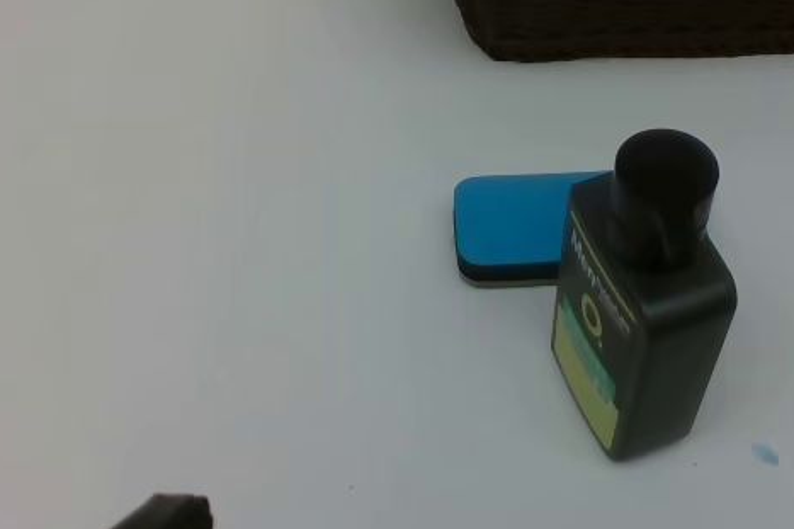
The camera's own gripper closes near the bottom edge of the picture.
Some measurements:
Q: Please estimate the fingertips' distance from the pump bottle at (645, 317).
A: 0.202 m
